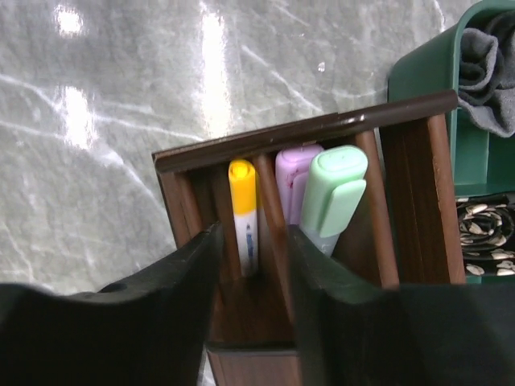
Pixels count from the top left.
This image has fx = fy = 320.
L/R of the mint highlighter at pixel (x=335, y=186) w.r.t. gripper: Right
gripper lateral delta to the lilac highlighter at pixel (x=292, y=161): 1.8 cm right
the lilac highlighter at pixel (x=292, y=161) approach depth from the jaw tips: 1.9 cm
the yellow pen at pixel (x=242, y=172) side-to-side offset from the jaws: 0.5 cm left
